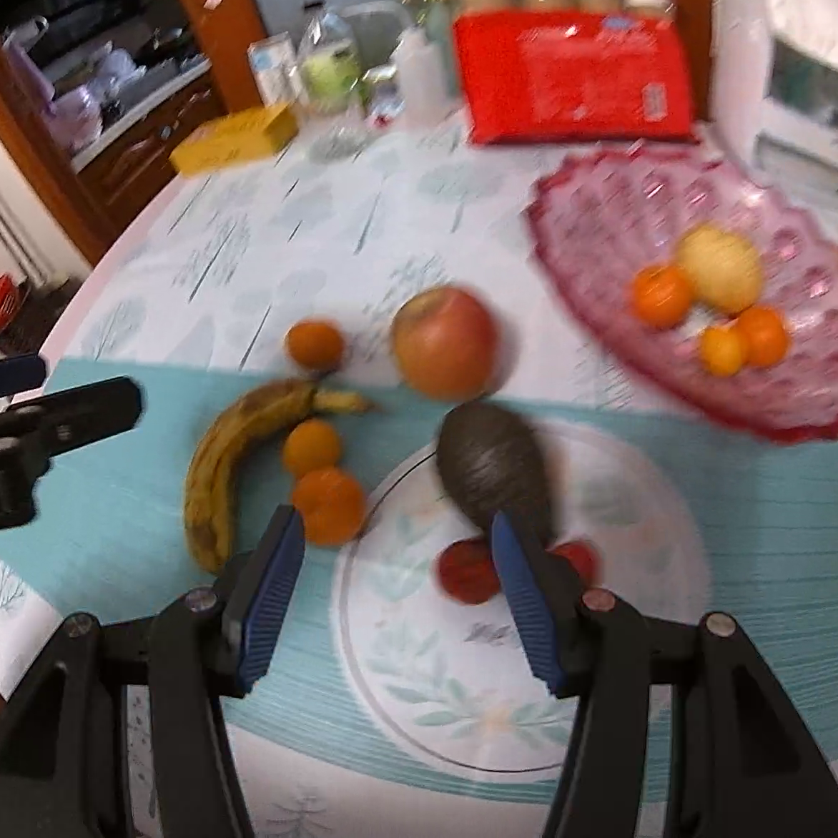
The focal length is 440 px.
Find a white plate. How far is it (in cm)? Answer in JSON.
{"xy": [437, 671], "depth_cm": 19.0}
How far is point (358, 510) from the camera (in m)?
0.220
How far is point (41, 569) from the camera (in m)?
0.258
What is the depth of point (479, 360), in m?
0.235
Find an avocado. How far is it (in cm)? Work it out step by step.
Location: (489, 455)
Opposite edges: (445, 491), (546, 463)
Span in pixels = sqrt((546 - 445)**2 + (491 - 463)**2) = 105 px
Physical span ~ 5.0 cm
Distance from the camera = focal length * physical span / span in pixels = 440 * 5.0 / 105 = 21.0 cm
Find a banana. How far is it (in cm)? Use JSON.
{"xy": [274, 407], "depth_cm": 26.1}
